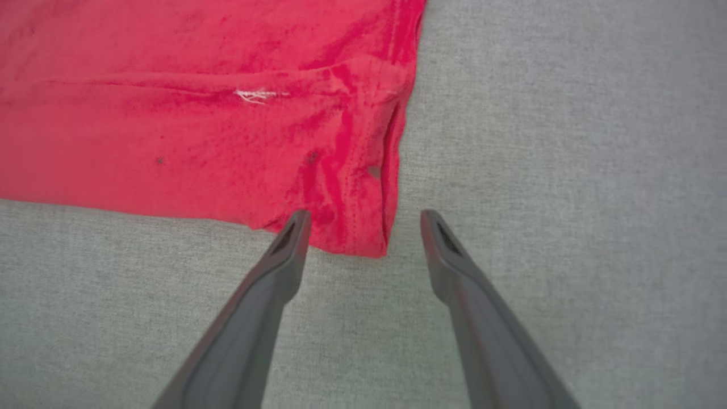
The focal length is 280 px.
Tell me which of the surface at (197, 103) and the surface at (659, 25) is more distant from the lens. the surface at (659, 25)
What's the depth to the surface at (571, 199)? ~14.4 cm
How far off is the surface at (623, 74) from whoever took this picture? ~15.5 cm
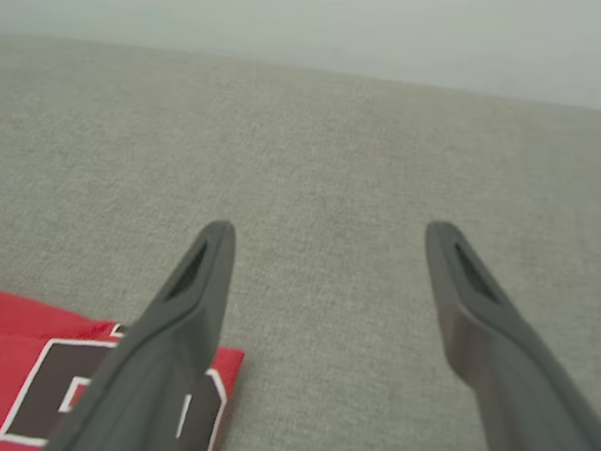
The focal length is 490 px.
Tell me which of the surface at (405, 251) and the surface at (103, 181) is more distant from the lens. the surface at (103, 181)
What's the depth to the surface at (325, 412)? ~20.5 cm
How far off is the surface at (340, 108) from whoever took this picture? ~37.8 cm
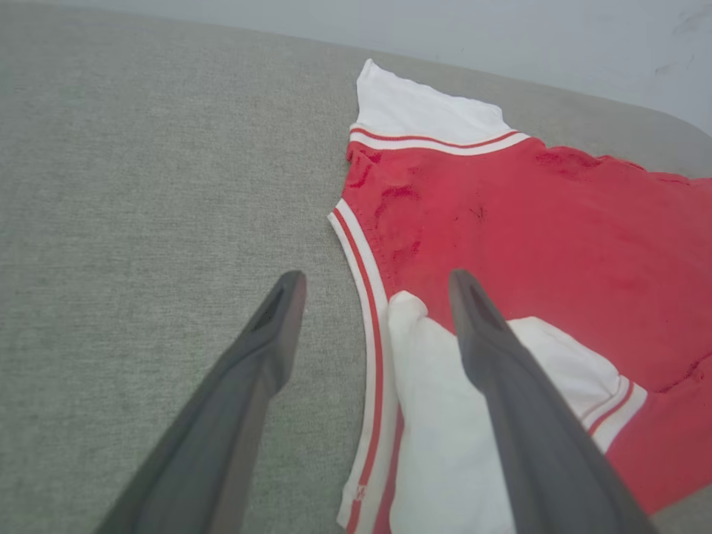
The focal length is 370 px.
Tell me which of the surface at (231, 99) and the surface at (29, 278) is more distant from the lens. the surface at (231, 99)
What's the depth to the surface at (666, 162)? ~36.9 cm
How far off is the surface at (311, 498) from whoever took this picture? ~15.0 cm
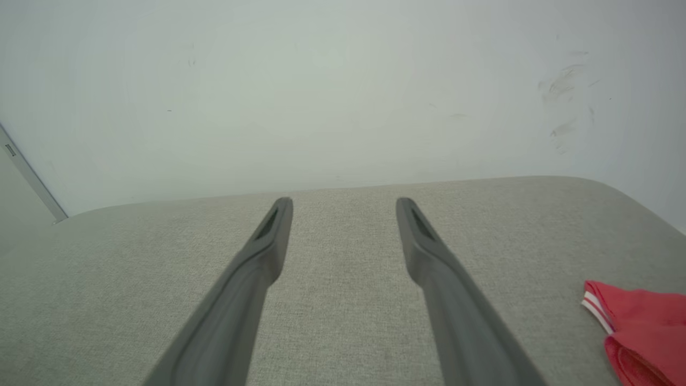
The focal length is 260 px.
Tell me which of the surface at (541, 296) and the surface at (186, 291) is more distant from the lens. the surface at (186, 291)
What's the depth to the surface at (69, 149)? ~72.1 cm
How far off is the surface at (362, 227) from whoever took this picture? ~34.8 cm
